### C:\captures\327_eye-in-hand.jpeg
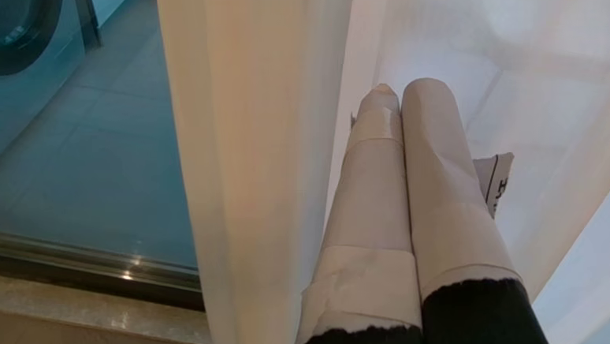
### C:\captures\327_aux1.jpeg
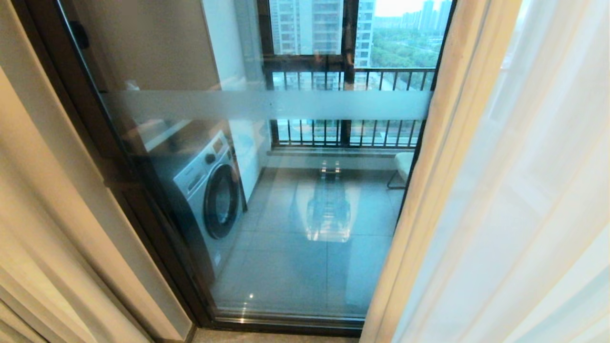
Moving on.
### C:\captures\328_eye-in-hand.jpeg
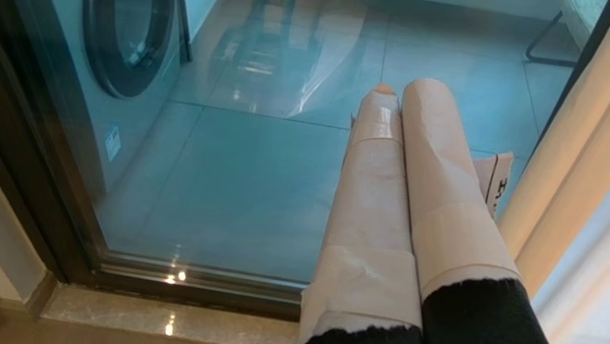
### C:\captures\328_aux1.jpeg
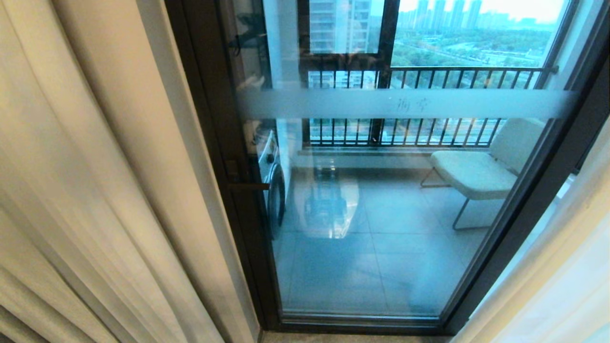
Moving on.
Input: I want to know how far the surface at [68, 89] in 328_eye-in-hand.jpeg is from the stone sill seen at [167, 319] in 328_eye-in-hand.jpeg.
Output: around 0.59 m
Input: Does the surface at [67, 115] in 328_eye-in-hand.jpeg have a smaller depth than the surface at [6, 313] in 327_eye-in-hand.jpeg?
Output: yes
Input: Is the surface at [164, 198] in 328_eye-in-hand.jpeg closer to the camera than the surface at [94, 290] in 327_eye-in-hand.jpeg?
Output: yes
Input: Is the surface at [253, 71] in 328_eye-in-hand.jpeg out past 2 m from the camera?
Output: no
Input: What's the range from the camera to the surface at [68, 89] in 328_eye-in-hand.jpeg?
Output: around 0.90 m
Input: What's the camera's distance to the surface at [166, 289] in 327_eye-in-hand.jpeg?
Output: around 1.18 m
